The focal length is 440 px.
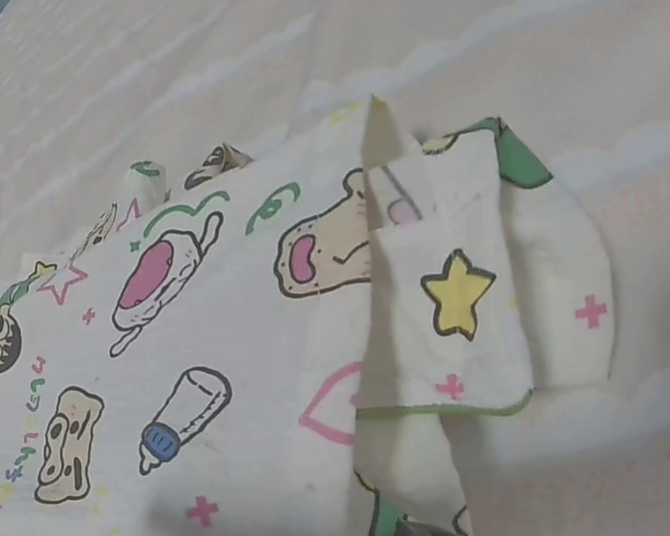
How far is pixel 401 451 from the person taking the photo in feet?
0.381

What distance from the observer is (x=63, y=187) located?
0.296 meters

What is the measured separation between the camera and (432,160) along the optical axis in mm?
123

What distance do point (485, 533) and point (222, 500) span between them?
0.239 ft

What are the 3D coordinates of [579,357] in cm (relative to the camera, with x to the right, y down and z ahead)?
(5.9, 1.9, 10.3)

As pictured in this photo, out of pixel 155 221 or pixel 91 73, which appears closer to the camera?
pixel 155 221

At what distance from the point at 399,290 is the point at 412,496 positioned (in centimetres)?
5.5

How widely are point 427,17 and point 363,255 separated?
0.148 meters

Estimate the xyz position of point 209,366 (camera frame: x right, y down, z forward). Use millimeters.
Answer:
(-37, 30, 127)

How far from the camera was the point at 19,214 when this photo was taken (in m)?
0.316

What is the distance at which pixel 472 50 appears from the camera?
0.186 metres

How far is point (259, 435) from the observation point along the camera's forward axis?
0.110 metres

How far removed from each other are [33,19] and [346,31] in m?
0.773

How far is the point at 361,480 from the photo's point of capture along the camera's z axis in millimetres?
109

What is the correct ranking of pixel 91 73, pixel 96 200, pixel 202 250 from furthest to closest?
pixel 91 73 → pixel 96 200 → pixel 202 250

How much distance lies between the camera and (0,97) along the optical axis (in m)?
0.527

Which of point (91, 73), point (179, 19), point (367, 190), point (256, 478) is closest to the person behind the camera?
point (256, 478)

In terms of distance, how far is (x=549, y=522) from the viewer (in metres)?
0.106

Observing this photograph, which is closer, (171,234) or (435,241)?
(435,241)

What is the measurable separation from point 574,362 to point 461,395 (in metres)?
0.029

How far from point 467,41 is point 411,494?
6.99 inches

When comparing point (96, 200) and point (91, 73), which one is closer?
point (96, 200)

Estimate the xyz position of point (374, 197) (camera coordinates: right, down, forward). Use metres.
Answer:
(0.011, -0.019, 0.126)
